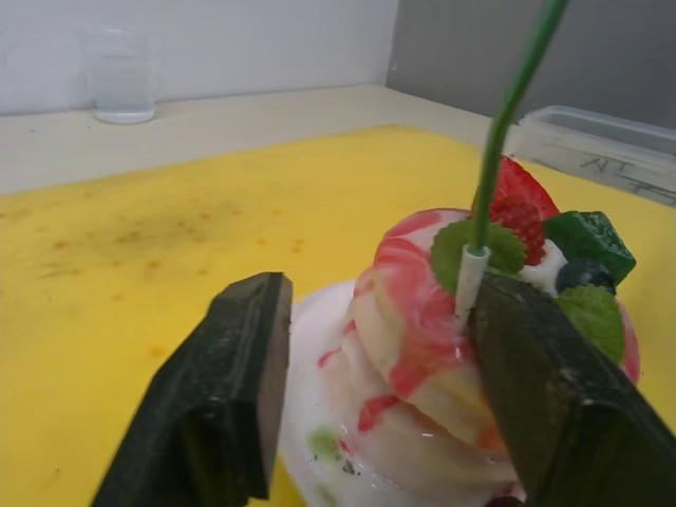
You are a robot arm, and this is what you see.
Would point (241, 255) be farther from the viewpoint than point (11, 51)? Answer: no
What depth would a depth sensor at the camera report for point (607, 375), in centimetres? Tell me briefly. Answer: Approximately 6.1 cm.
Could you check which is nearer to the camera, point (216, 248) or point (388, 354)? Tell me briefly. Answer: Point (388, 354) is nearer.
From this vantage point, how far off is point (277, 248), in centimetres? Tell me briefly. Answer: I'd say 25.8 cm.
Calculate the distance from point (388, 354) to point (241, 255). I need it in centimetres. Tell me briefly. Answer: Estimated: 16.7 cm.
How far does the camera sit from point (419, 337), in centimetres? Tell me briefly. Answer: Around 9.0 cm.
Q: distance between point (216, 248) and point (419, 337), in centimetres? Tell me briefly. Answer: Roughly 18.7 cm.
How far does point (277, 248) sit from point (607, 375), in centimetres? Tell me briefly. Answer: 21.3 cm or so.
